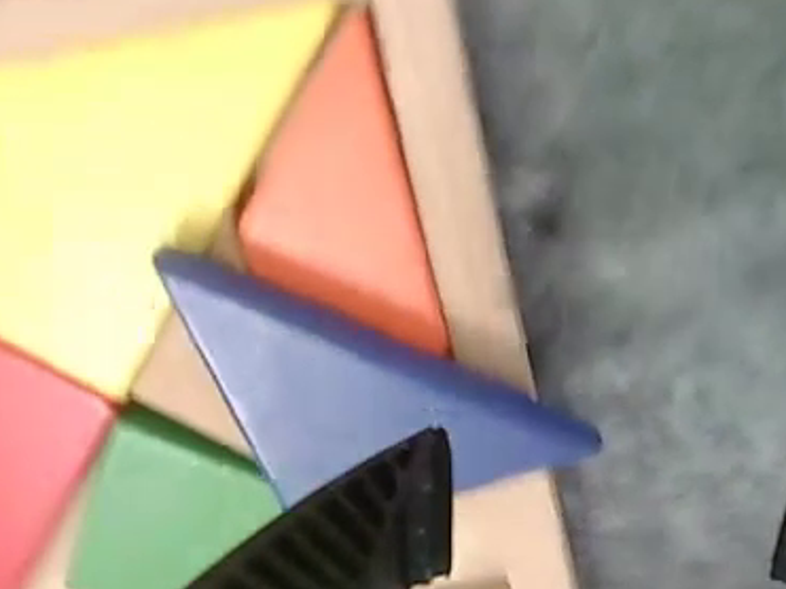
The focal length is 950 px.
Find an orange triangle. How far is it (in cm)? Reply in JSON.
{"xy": [333, 195], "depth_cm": 13.3}
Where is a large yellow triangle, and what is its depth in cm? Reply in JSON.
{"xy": [49, 204], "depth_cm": 13.4}
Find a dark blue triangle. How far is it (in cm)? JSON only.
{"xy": [346, 384], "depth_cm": 13.7}
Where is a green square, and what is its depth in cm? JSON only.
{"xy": [166, 509], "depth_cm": 15.4}
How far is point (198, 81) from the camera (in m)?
0.127
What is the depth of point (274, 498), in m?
0.153
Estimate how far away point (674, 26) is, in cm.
13.1
